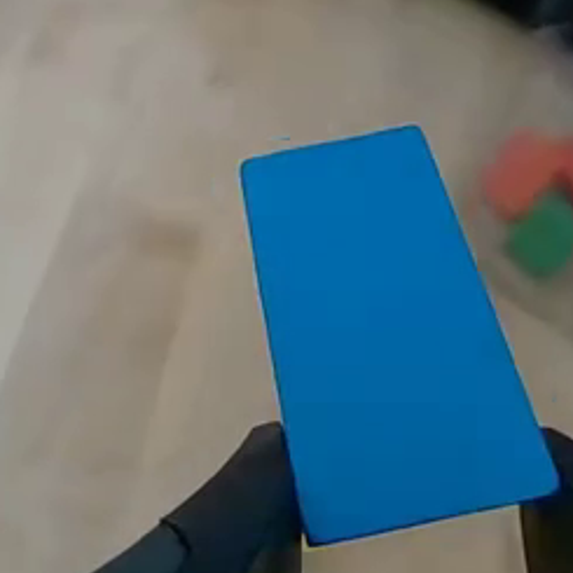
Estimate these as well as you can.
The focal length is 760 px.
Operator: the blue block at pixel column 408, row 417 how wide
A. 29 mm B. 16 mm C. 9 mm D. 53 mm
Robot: A
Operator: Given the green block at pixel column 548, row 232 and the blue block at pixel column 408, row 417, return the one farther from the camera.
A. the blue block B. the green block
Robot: B
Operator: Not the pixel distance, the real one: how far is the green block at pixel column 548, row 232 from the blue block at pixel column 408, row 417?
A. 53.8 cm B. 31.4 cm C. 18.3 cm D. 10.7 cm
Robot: B
